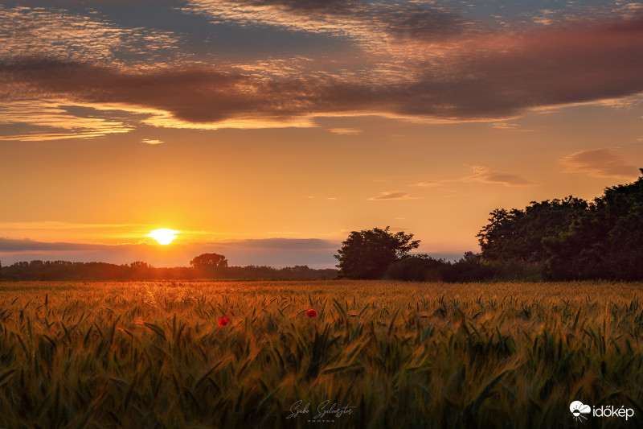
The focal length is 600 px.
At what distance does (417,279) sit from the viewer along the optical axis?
4331 cm

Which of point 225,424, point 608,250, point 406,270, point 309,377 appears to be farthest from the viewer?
point 406,270

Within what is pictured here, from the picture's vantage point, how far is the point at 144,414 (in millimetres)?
2799

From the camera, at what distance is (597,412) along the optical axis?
116 inches

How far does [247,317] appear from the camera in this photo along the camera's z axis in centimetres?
541

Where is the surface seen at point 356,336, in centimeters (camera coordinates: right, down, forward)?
(26, 92, 449)

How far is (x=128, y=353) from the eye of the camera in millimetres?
3986

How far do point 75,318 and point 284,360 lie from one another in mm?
3328

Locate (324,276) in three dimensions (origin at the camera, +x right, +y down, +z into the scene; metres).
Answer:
(0.33, 7.25, 69.81)

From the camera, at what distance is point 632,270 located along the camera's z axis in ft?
101

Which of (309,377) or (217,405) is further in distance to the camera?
(309,377)

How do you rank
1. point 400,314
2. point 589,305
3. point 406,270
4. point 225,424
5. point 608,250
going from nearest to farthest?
point 225,424
point 400,314
point 589,305
point 608,250
point 406,270

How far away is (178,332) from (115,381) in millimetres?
1350

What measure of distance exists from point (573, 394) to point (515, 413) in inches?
16.6

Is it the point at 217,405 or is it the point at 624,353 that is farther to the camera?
the point at 624,353

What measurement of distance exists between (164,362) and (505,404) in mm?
1952

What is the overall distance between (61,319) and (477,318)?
163 inches

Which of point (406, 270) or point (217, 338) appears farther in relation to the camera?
point (406, 270)

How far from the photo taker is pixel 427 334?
4.48m

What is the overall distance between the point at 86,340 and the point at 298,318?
6.38 ft

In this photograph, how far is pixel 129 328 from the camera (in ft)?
16.8

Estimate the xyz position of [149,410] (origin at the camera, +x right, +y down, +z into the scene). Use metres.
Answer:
(-0.84, 0.96, 2.93)

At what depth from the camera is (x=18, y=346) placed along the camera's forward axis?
13.8ft
